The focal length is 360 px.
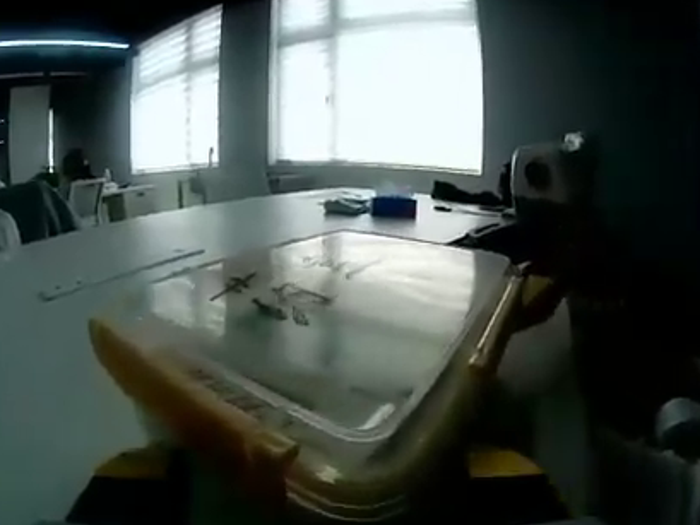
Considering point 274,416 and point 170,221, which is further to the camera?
point 170,221

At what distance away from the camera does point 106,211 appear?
9.272 feet

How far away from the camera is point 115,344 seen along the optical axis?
108 mm

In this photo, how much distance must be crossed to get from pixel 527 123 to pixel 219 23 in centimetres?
304.1

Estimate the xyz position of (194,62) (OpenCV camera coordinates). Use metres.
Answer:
(-1.618, -2.178, 3.186)

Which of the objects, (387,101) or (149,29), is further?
(149,29)

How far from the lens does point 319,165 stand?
272.7 cm

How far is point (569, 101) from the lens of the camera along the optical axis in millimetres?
1794

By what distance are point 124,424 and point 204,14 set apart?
13.667 ft

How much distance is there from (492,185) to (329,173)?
1206mm

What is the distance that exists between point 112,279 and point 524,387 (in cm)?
52.7

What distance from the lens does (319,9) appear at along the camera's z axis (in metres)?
2.469

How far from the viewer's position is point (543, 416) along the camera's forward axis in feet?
0.664

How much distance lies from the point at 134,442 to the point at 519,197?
36.1cm

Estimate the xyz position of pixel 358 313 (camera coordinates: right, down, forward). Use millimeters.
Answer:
(3, 20, 138)

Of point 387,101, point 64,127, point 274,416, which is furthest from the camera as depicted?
point 64,127

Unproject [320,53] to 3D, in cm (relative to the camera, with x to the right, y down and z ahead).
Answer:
(-20.7, -169.4, 257.3)

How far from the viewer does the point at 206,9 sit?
2.896m

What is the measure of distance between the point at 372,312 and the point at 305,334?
0.103 feet

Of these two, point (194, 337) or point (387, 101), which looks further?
point (387, 101)

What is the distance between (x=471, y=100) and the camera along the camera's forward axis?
7.018ft

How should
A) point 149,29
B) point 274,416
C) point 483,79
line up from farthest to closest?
point 149,29, point 483,79, point 274,416

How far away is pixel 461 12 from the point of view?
6.535 feet
